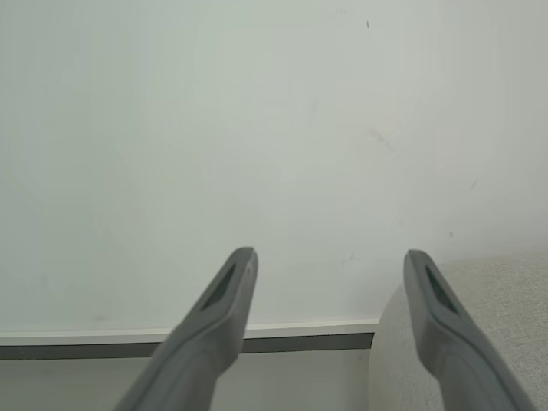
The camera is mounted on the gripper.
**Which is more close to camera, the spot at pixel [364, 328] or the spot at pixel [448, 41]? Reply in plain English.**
That's the spot at pixel [448, 41].

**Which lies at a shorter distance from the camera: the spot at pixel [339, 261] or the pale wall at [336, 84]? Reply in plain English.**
Pretty sure it's the pale wall at [336, 84].

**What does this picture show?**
Two grey gripper fingers point toward a plain, pale, slightly scuffed surface, with a dark strip along its bottom edge and a rounded, light grey, fabric-like object at the lower right.

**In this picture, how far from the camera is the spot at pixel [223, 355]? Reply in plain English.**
85 mm, roughly.

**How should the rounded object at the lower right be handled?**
Touch it gently, so the gripper's tips don't snag its textured surface.

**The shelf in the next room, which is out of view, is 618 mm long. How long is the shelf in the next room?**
618 mm long

